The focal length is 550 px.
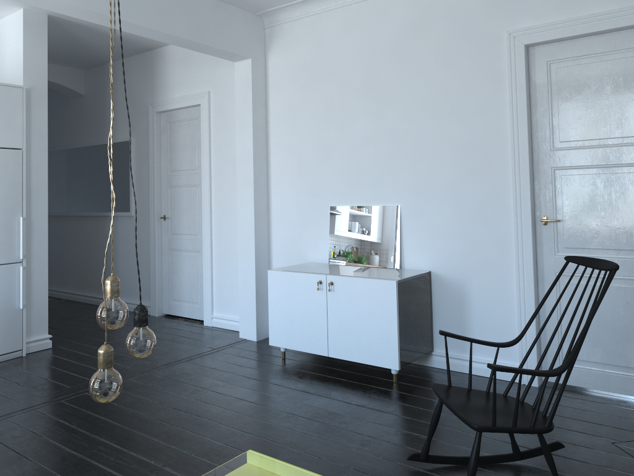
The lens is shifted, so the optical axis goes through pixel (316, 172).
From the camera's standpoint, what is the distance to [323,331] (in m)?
4.14

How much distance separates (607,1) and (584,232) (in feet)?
4.94

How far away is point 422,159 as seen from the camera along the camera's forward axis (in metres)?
4.29

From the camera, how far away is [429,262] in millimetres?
4234

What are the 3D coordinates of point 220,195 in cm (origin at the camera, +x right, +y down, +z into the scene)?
(-101, 24, 568)

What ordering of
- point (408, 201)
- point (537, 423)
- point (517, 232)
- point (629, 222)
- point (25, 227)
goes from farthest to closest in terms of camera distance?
point (25, 227), point (408, 201), point (517, 232), point (629, 222), point (537, 423)

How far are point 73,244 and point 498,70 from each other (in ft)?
19.8

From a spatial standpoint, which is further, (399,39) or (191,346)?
(191,346)

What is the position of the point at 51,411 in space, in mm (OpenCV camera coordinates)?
(-1698, 1520, 3481)

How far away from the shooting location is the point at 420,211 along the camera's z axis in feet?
14.1

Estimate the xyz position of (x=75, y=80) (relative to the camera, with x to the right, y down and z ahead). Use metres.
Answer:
(-3.20, -1.22, 7.21)

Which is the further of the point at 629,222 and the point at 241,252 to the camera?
the point at 241,252

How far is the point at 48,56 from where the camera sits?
6623mm

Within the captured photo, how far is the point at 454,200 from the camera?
13.5 feet

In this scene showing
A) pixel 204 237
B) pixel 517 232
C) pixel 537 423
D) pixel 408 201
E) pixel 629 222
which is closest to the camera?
pixel 537 423

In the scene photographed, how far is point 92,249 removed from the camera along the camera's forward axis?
713cm

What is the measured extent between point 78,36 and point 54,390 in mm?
3667

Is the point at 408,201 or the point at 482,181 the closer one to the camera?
the point at 482,181

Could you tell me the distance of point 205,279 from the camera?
18.8 feet

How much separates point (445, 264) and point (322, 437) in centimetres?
166

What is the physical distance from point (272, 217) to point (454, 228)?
1836mm

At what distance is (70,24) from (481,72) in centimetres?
401

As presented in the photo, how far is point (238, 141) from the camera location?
525cm
